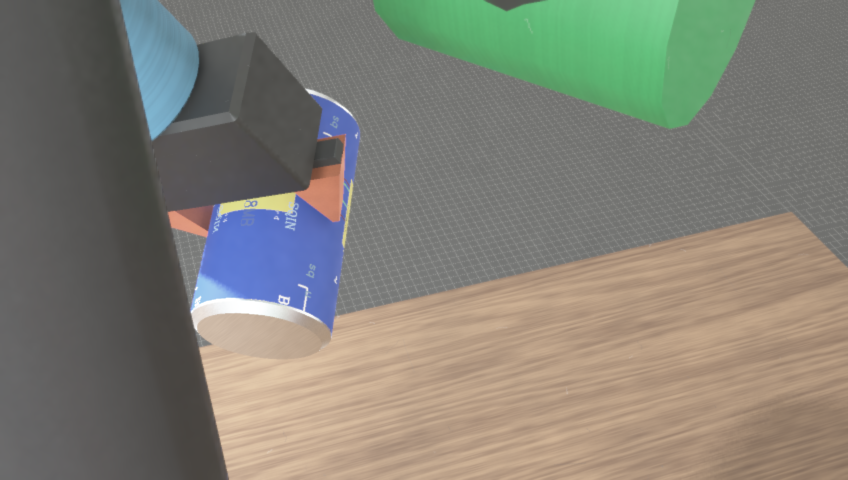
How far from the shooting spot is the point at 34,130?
0.420ft

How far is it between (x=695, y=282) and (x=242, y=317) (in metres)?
0.39

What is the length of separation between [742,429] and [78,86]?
54.4cm

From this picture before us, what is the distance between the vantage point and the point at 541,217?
177.0 centimetres

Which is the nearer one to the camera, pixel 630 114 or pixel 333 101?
pixel 630 114

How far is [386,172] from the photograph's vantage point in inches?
73.80

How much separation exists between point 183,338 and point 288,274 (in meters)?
0.25

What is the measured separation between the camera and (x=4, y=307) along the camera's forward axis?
0.14 metres

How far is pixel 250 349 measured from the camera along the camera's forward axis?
1.513ft

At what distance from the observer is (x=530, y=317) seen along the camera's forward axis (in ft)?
2.20

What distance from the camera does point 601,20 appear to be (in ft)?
0.71

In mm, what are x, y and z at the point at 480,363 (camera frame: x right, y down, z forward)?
(38, 82, 636)

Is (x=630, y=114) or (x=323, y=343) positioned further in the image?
(x=323, y=343)

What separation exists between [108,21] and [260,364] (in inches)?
20.29

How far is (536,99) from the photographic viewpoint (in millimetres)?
2081

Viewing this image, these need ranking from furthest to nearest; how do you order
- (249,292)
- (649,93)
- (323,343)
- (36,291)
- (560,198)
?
(560,198)
(323,343)
(249,292)
(649,93)
(36,291)

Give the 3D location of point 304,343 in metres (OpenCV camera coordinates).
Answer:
(-0.056, 0.048, 0.447)
